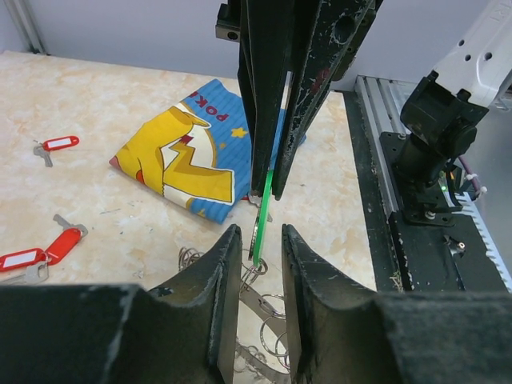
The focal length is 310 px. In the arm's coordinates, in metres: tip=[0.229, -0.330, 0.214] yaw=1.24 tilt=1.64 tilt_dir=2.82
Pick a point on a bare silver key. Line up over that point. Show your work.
Bare silver key: pixel (40, 151)
Going straight down, the gripper lands at: (257, 360)
Error right in the picture ≈ -0.323 m
Error up in the picture ≈ 0.263 m
Picture right, in the arm's axes = (cos(yaw), sin(yaw)) = (cos(1.24), sin(1.24)) = (0.325, 0.946)
Picture up, in the arm's axes = (-sin(yaw), cos(yaw)) = (-0.946, 0.325)
Move = error right × picture right + error up × picture up = -0.323 × (0.325, 0.946) + 0.263 × (-0.946, 0.325) = (-0.354, -0.220) m
Goal = tip + move = (0.229, -0.330) + (-0.354, -0.220) = (-0.125, -0.550) m
Distance to move = √((-0.354)² + (-0.220)²) = 0.417 m
Already lined up (within 0.02 m)? 0.417 ≥ 0.02, so no
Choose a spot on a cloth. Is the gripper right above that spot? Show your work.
Cloth: pixel (189, 154)
Going straight down, the gripper lands at: (257, 360)
Error right in the picture ≈ -0.102 m
Error up in the picture ≈ 0.255 m
Picture right, in the arm's axes = (cos(yaw), sin(yaw)) = (cos(1.24), sin(1.24)) = (0.325, 0.946)
Picture up, in the arm's axes = (-sin(yaw), cos(yaw)) = (-0.946, 0.325)
Move = error right × picture right + error up × picture up = -0.102 × (0.325, 0.946) + 0.255 × (-0.946, 0.325) = (-0.274, -0.014) m
Goal = tip + move = (0.229, -0.330) + (-0.274, -0.014) = (-0.045, -0.344) m
Distance to move = √((-0.274)² + (-0.014)²) = 0.274 m
Lined up (within 0.02 m)? 0.274 ≥ 0.02, so no
